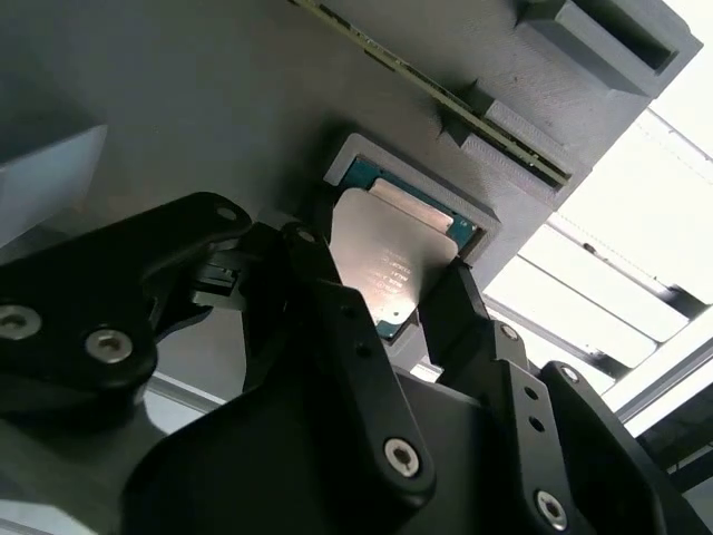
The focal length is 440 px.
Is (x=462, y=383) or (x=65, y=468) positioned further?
(x=462, y=383)

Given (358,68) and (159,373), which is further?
(159,373)

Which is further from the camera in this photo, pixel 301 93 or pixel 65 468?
pixel 301 93

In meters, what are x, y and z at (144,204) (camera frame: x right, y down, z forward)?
(-0.073, -0.021, 0.152)

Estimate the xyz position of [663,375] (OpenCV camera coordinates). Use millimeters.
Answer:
(138, 49, 196)

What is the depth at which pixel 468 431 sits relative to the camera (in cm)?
8.2

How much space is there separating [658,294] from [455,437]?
0.477ft

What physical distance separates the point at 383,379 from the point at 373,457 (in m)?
0.017

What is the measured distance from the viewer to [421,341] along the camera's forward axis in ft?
0.587

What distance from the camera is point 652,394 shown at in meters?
0.201

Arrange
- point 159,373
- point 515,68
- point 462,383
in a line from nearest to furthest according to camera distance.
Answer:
point 462,383 < point 515,68 < point 159,373

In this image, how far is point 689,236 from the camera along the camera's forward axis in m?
0.163

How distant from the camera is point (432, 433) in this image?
7.7 centimetres

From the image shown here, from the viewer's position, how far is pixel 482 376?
0.103 metres

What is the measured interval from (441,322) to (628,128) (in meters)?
0.090

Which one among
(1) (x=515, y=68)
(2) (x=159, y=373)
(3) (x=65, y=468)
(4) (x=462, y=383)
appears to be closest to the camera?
(3) (x=65, y=468)

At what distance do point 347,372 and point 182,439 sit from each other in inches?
1.02

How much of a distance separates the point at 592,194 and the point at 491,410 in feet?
0.336

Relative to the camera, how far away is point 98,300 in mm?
68

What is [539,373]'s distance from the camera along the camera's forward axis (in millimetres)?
112

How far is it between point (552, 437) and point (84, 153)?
0.495 ft

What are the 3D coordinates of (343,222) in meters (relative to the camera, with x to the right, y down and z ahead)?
(-0.003, -0.013, 0.134)

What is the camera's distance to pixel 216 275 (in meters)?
0.104
